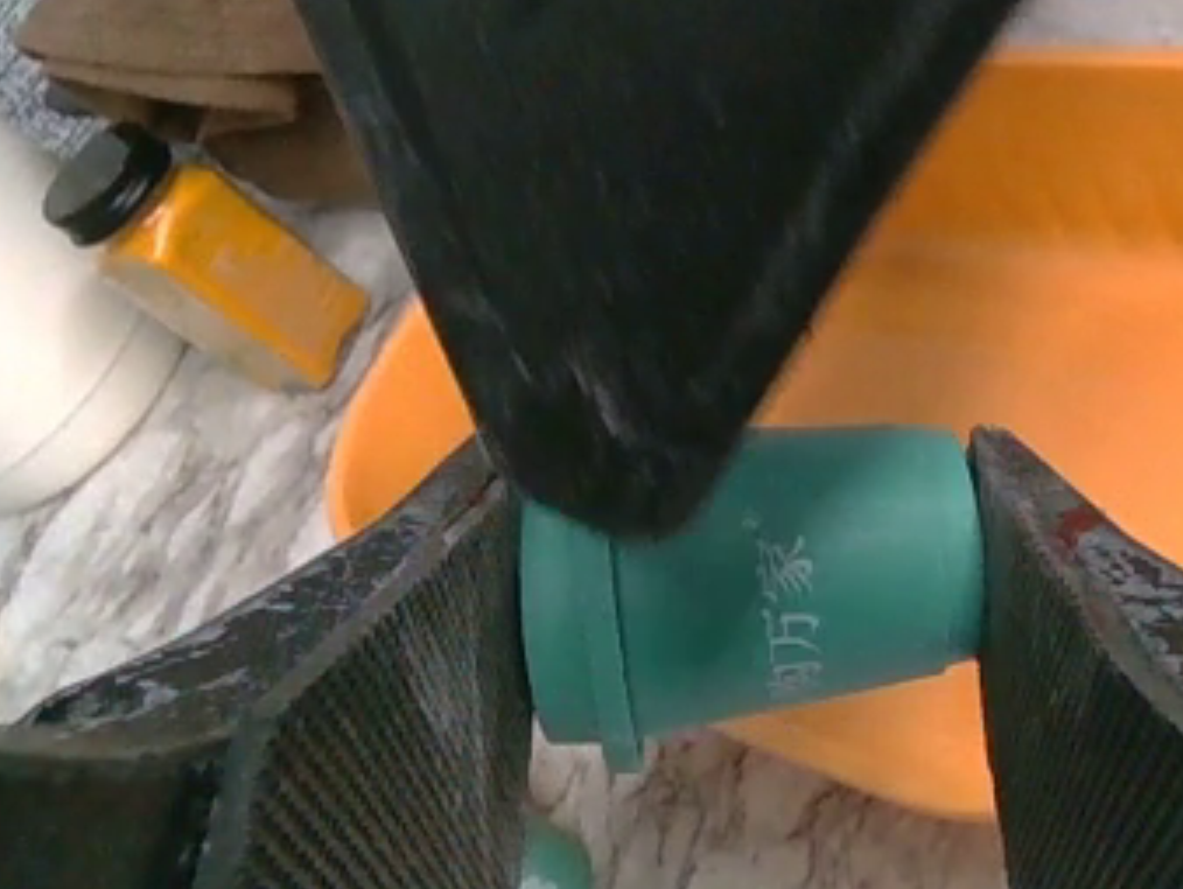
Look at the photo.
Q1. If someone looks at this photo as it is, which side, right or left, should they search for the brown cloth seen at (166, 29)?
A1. left

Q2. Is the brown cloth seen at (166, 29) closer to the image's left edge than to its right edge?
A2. yes

